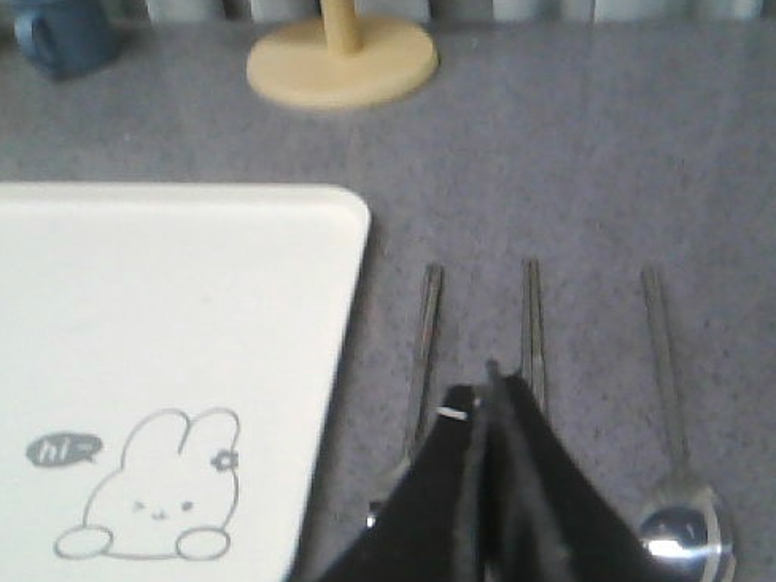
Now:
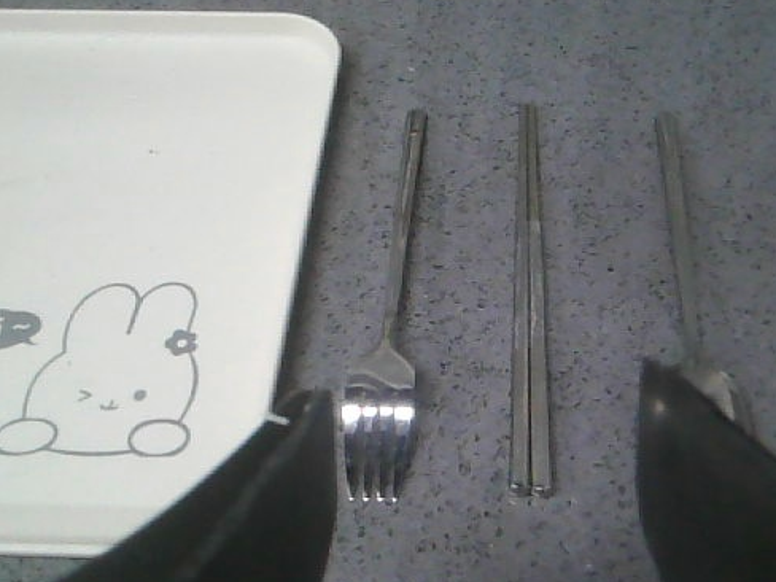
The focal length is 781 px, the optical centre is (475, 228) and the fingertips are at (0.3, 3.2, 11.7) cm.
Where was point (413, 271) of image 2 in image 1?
[430, 399]
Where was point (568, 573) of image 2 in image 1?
out of view
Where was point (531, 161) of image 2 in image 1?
[534, 306]
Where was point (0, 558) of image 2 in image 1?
out of view
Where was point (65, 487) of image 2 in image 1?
out of view
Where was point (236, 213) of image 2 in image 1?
[276, 350]
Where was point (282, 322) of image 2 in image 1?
[314, 443]
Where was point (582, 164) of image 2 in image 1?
[579, 309]
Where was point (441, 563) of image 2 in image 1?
out of view
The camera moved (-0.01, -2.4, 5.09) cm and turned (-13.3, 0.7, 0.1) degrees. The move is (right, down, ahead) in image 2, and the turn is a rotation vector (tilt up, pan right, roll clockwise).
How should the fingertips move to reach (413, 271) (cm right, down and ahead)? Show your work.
Same point in image 1: (430, 399)
Lens distortion: small
Corrected for the turn = (430, 399) rotated by (13.3, -0.7, -0.1) degrees = (422, 215)
Disparity in y = 215 - 271 = -56 px
Pixels from centre = 215 - 228 = -13 px
Depth = (focal length · move down - pixels from centre · move ahead) / disparity = (781 · (-2.4) - (-13) · 5.09) / (-56) = (-1874.4 - (-66.17)) / (-56) = -1808.23 / (-56) = 32.3 cm
Right of the camera = (x - centre x) · depth / focal length = (413 - 475) · 32.3 / 781 = -2.6 cm
Down from the camera = (y - centre y) · depth / focal length = (271 - 228) · 32.3 / 781 = 1.8 cm
From the fingertips = (right, down, depth) - fingertips = (-2.6, 1.8, 32.3) - (0.3, 3.2, 11.7) = (-2.9, -1.4, 20.6) cm
If I closed now, would that point be between the fingertips? no
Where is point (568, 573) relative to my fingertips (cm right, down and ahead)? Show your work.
Same point in image 1: out of view, so can't triangulate
Estimated depth ≈ 24.5 cm
Right of the camera = (x - centre x) · depth / focal length = (568 - 475) · 24.5 / 781 = 2.9 cm
Down from the camera = (y - centre y) · depth / focal length = (573 - 228) · 24.5 / 781 = 10.8 cm
From the fingertips = (right, down, depth) - fingertips = (2.9, 10.8, 24.5) - (0.3, 3.2, 11.7) = (2.6, 7.6, 12.8) cm
If I closed now, would that point be between the fingertips? no
